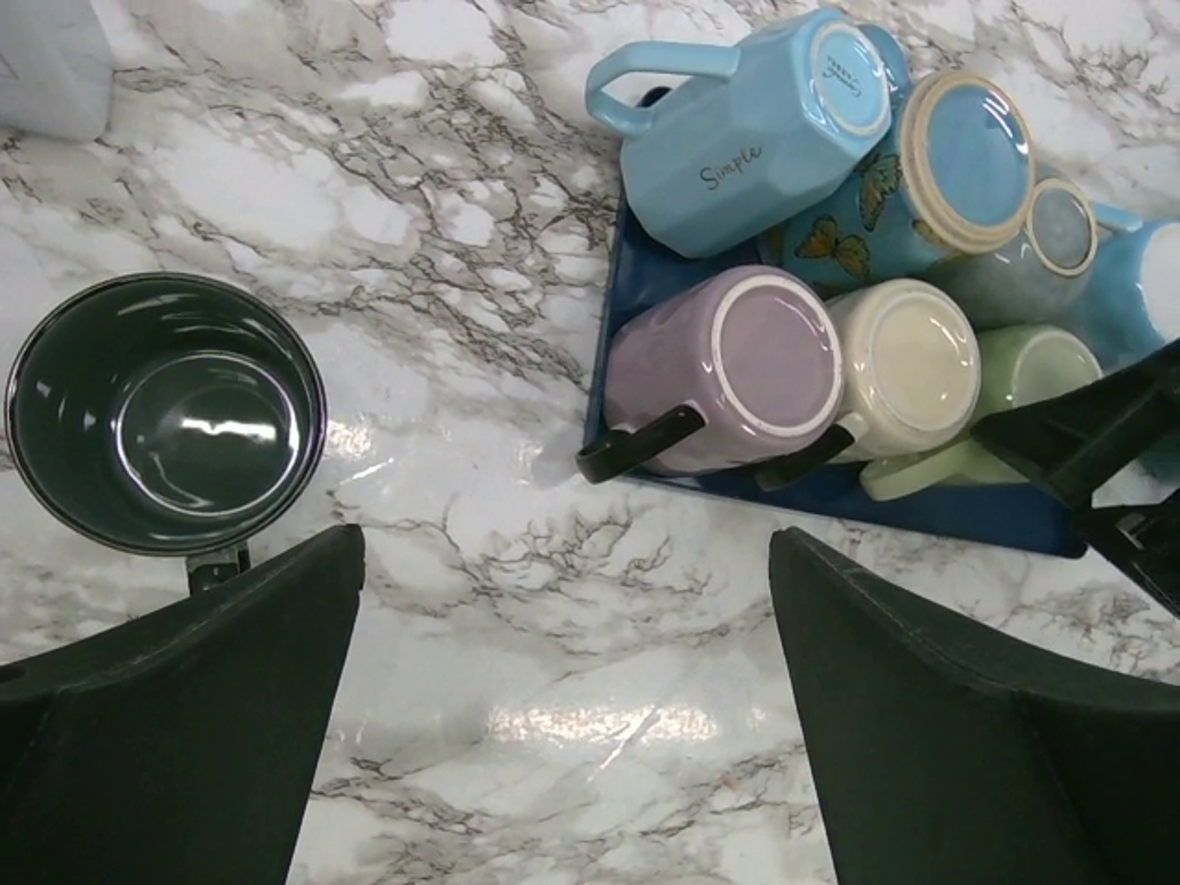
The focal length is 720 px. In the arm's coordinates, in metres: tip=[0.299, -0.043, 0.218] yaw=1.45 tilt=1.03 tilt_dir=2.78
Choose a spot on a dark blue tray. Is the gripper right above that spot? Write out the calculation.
Dark blue tray: pixel (1018, 517)
Spot straight below the gripper: (425, 538)
Offset right in the picture ≈ 0.382 m
Offset up in the picture ≈ 0.011 m
Picture right, in the arm's axes = (cos(yaw), sin(yaw)) = (cos(1.45), sin(1.45)) = (0.121, 0.993)
Picture up, in the arm's axes = (-sin(yaw), cos(yaw)) = (-0.993, 0.121)
Move = offset right × picture right + offset up × picture up = 0.382 × (0.121, 0.993) + 0.011 × (-0.993, 0.121) = (0.035, 0.381) m
Goal = tip + move = (0.299, -0.043) + (0.035, 0.381) = (0.334, 0.338) m
Distance to move = √(0.035² + 0.381²) = 0.383 m
Lined up (within 0.02 m)? 0.383 ≥ 0.02, so no
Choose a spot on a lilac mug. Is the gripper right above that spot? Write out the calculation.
Lilac mug: pixel (723, 377)
Spot straight below the gripper: (425, 538)
Offset right in the picture ≈ 0.104 m
Offset up in the picture ≈ 0.065 m
Picture right, in the arm's axes = (cos(yaw), sin(yaw)) = (cos(1.45), sin(1.45)) = (0.121, 0.993)
Picture up, in the arm's axes = (-sin(yaw), cos(yaw)) = (-0.993, 0.121)
Move = offset right × picture right + offset up × picture up = 0.104 × (0.121, 0.993) + 0.065 × (-0.993, 0.121) = (-0.052, 0.111) m
Goal = tip + move = (0.299, -0.043) + (-0.052, 0.111) = (0.247, 0.068) m
Distance to move = √((-0.052)² + 0.111²) = 0.123 m
Lined up (within 0.02 m)? 0.123 ≥ 0.02, so no
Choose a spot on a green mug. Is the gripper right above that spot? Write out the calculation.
Green mug: pixel (166, 404)
Spot straight below the gripper: (425, 538)
Offset right in the picture ≈ -0.108 m
Offset up in the picture ≈ 0.055 m
Picture right, in the arm's axes = (cos(yaw), sin(yaw)) = (cos(1.45), sin(1.45)) = (0.121, 0.993)
Picture up, in the arm's axes = (-sin(yaw), cos(yaw)) = (-0.993, 0.121)
Move = offset right × picture right + offset up × picture up = -0.108 × (0.121, 0.993) + 0.055 × (-0.993, 0.121) = (-0.068, -0.101) m
Goal = tip + move = (0.299, -0.043) + (-0.068, -0.101) = (0.231, -0.144) m
Distance to move = √((-0.068)² + (-0.101)²) = 0.122 m
Lined up (within 0.02 m)? 0.122 ≥ 0.02, so no
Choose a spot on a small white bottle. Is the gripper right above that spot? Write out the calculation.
Small white bottle: pixel (56, 50)
Spot straight below the gripper: (425, 538)
Offset right in the picture ≈ -0.140 m
Offset up in the picture ≈ 0.171 m
Picture right, in the arm's axes = (cos(yaw), sin(yaw)) = (cos(1.45), sin(1.45)) = (0.121, 0.993)
Picture up, in the arm's axes = (-sin(yaw), cos(yaw)) = (-0.993, 0.121)
Move = offset right × picture right + offset up × picture up = -0.140 × (0.121, 0.993) + 0.171 × (-0.993, 0.121) = (-0.187, -0.118) m
Goal = tip + move = (0.299, -0.043) + (-0.187, -0.118) = (0.112, -0.161) m
Distance to move = √((-0.187)² + (-0.118)²) = 0.221 m
Lined up (within 0.02 m)? 0.221 ≥ 0.02, so no
